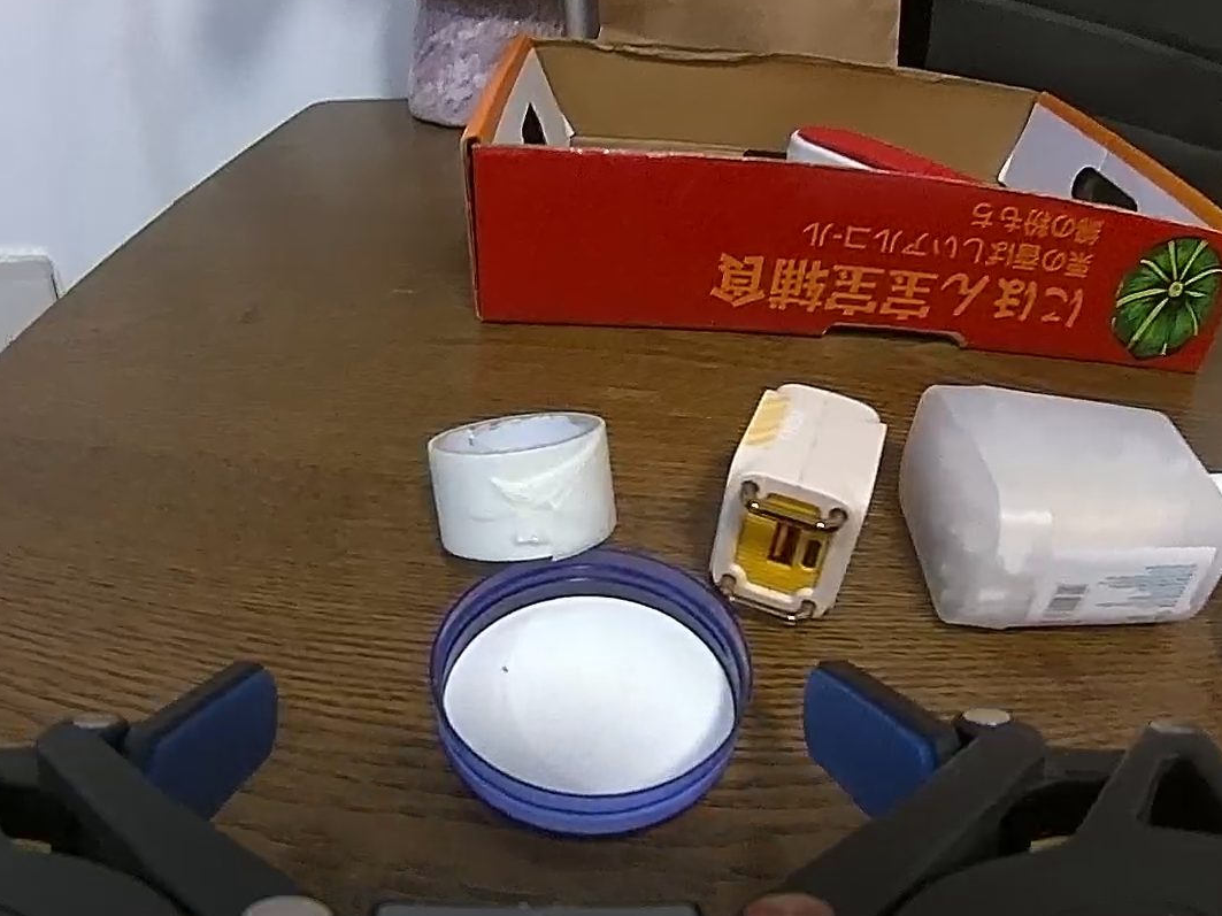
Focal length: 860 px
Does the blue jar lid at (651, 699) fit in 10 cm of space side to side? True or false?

True.

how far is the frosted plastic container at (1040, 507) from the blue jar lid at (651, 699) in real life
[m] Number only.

0.102

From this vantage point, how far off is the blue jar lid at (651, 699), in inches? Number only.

6.7

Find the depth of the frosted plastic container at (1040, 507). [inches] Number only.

6.9

